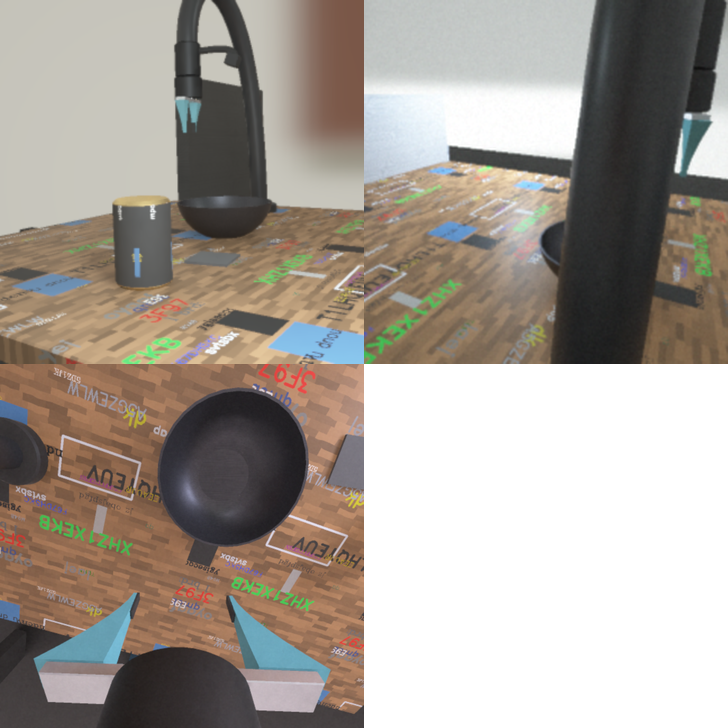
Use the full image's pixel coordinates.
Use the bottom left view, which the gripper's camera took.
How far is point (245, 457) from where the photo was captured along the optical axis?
291 mm

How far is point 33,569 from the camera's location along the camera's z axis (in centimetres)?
37.6

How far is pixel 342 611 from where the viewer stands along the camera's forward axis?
385 mm

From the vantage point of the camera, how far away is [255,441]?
10.80 inches

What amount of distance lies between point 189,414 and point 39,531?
31.1 cm

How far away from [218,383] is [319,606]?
41.4cm

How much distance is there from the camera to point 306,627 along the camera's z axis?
40.2 centimetres

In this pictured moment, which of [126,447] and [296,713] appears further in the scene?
[296,713]

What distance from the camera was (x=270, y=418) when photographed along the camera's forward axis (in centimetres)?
24.1

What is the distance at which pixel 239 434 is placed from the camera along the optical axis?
274 mm

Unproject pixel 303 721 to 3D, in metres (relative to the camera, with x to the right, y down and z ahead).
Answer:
(1.189, 1.715, 1.945)

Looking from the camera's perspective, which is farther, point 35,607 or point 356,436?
point 35,607

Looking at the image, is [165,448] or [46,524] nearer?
[165,448]

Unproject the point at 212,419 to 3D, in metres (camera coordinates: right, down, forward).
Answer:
(0.039, -0.161, 0.254)

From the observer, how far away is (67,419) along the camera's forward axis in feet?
0.938

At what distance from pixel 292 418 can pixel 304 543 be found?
0.199 metres

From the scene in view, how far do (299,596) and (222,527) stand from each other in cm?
21.7

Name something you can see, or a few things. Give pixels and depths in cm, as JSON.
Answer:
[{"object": "bowl", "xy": [232, 467], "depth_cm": 29.7}, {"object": "tile", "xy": [349, 464], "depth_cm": 29.0}]
